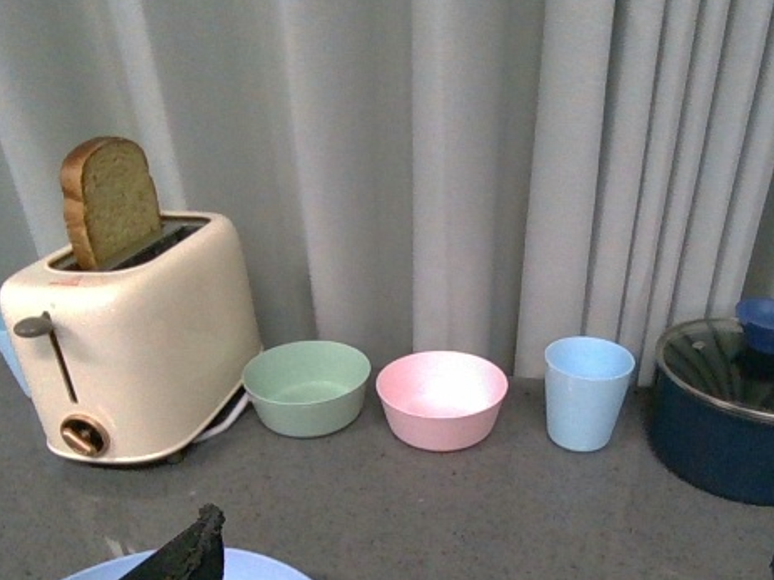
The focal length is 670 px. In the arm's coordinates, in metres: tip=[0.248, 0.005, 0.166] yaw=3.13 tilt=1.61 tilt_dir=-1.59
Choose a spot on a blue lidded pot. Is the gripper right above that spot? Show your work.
Blue lidded pot: pixel (763, 408)
Going straight down, the gripper lands: below the picture
Gap right in the picture ≈ 0.222 m
Gap up in the picture ≈ 0.340 m
Picture right, in the arm's axes = (cos(yaw), sin(yaw)) = (cos(3.13), sin(3.13)) = (-1.000, 0.012)
Picture up, in the arm's axes = (-sin(yaw), cos(yaw)) = (-0.012, -1.000)
Move = gap right × picture right + gap up × picture up = 0.222 × (-1.000, 0.012) + 0.340 × (-0.012, -1.000) = (-0.226, -0.337) m
Target = tip + move = (0.248, 0.005) + (-0.226, -0.337) = (0.022, -0.332) m
Length of the move = √((-0.226)² + (-0.337)²) = 0.406 m
Lined up (within 0.02 m)? 0.406 ≥ 0.02, so no
